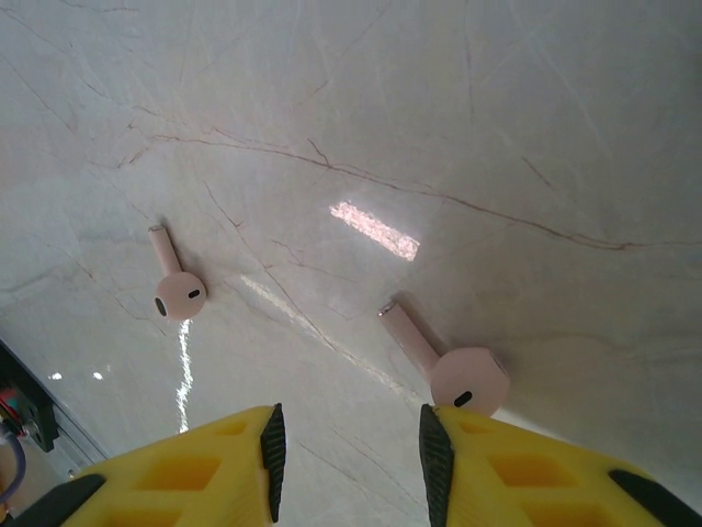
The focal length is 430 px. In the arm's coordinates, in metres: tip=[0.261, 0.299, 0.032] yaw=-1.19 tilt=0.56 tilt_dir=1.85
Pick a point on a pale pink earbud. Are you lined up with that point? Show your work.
Pale pink earbud: at (466, 379)
Spot straight below the gripper: (398, 372)
Gap right in the image ≈ 0.019 m
Gap up in the image ≈ 0.009 m
Image right, in the arm's axes = (cos(yaw), sin(yaw)) = (cos(-1.19), sin(-1.19)) = (0.372, -0.928)
Image up, in the arm's axes = (-sin(yaw), cos(yaw)) = (0.928, 0.372)
Move = gap right × image right + gap up × image up = 0.019 × (0.372, -0.928) + 0.009 × (0.928, 0.372) = (0.015, -0.014) m
Goal = tip + move = (0.261, 0.299) + (0.015, -0.014) = (0.276, 0.285) m
Distance to move = √(0.015² + (-0.014)²) = 0.021 m
Lined up (within 0.02 m)? 0.021 ≥ 0.02, so no
